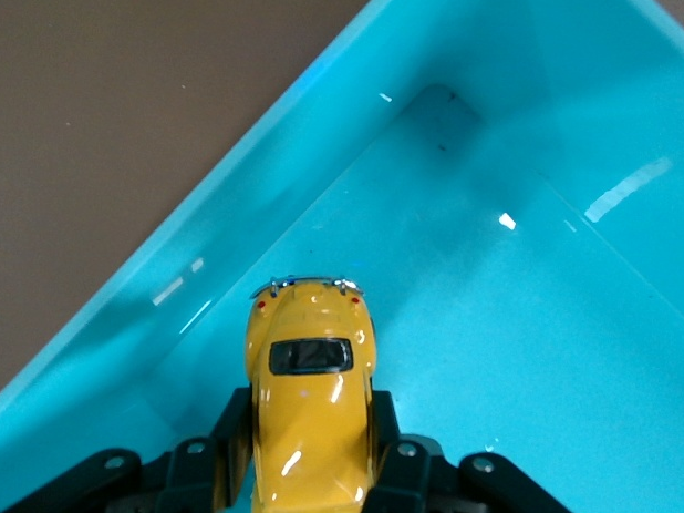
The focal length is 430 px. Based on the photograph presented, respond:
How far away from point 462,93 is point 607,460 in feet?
0.630

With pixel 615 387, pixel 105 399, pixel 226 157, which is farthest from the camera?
pixel 615 387

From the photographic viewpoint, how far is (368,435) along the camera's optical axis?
0.138 meters

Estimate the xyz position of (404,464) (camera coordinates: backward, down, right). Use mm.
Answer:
(-109, 53, 16)

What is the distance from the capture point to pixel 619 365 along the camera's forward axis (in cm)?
20.6

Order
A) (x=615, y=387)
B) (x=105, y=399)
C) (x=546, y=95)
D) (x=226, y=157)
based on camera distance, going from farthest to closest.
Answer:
(x=615, y=387) → (x=105, y=399) → (x=546, y=95) → (x=226, y=157)

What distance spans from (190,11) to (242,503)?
237 millimetres

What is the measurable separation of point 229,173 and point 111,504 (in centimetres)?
8.6

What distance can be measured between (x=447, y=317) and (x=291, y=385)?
101 mm

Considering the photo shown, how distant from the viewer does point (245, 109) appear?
0.212 metres

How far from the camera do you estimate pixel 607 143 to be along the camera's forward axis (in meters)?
0.157

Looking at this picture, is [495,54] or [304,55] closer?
[495,54]

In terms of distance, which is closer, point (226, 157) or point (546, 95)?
point (226, 157)

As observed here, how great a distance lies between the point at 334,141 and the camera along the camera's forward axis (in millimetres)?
171

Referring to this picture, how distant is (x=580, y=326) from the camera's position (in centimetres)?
20.7

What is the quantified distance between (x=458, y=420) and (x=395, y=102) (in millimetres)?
155

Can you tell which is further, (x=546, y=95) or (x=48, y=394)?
(x=546, y=95)

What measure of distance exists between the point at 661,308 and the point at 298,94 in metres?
0.202

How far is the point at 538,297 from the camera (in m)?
0.207

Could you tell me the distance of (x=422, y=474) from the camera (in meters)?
0.106

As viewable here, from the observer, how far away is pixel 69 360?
0.409 feet

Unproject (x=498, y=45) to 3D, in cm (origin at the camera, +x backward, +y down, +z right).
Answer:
(-16.0, -7.9, 5.9)

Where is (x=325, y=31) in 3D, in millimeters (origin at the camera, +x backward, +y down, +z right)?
(-210, -110, -8)
